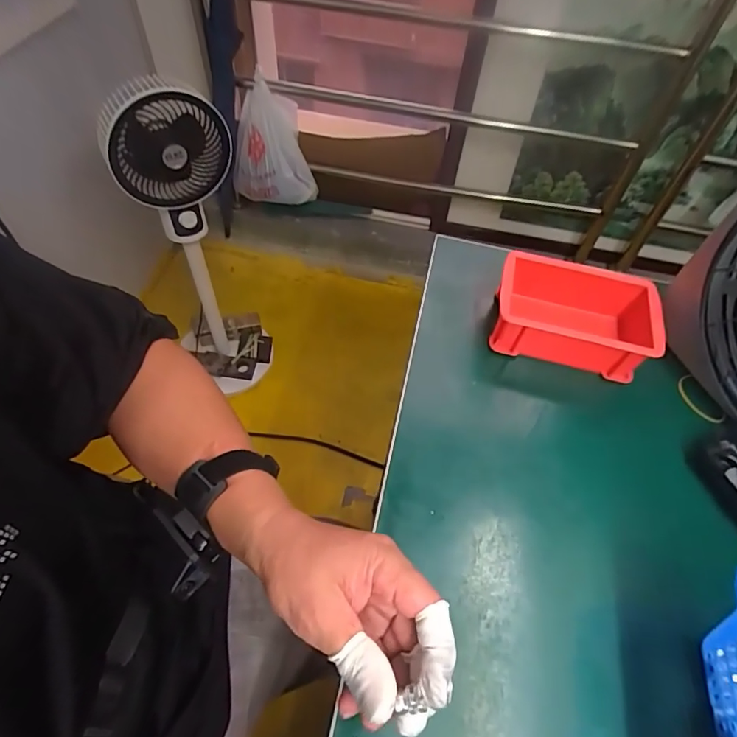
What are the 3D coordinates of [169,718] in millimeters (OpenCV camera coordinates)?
(-172, 304, 413)

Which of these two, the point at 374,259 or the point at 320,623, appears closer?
the point at 320,623

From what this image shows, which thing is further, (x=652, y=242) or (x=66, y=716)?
(x=652, y=242)

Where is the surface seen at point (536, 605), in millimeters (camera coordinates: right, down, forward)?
(124, 174, 349)

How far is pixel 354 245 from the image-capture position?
5.451 feet

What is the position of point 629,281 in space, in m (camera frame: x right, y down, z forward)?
(0.261, -0.087, 0.477)

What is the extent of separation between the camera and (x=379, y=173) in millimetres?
1445

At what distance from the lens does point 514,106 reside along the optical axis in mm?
1260

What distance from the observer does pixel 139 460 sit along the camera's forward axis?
37.1 centimetres

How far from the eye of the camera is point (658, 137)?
3.979 ft

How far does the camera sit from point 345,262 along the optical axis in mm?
1699

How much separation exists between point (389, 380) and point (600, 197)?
2.675ft

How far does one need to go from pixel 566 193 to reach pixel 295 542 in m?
1.413

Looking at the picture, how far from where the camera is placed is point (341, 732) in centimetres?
29.6

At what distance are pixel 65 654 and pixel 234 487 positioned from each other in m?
0.146

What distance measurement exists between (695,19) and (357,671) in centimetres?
143.2

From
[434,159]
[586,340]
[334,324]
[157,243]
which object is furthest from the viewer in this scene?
[157,243]

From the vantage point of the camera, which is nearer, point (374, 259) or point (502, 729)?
point (502, 729)

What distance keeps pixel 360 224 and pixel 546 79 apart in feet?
2.249

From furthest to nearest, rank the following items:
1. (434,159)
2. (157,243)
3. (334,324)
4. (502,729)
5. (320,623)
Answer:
(157,243) → (334,324) → (434,159) → (502,729) → (320,623)

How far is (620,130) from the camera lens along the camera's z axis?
1.233m

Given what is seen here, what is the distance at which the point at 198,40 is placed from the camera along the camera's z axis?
1.322m

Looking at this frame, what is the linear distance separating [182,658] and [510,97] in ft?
4.558
